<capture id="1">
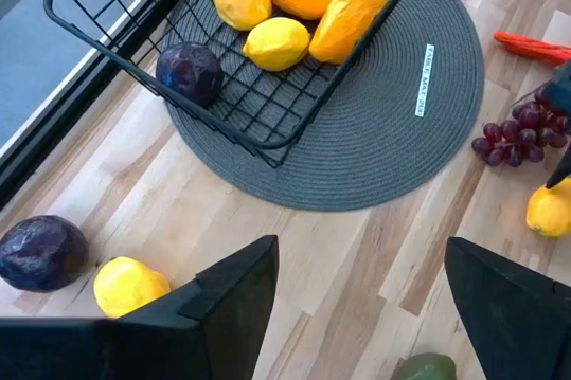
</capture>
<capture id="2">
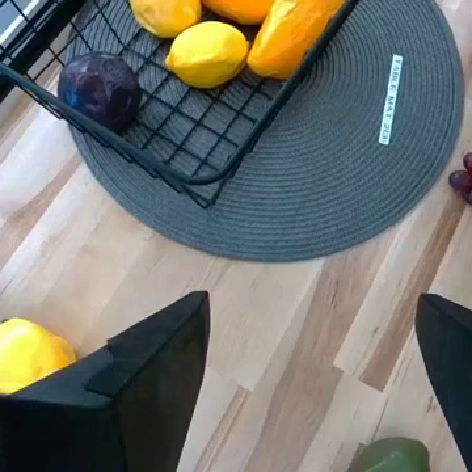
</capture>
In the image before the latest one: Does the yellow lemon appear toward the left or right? left
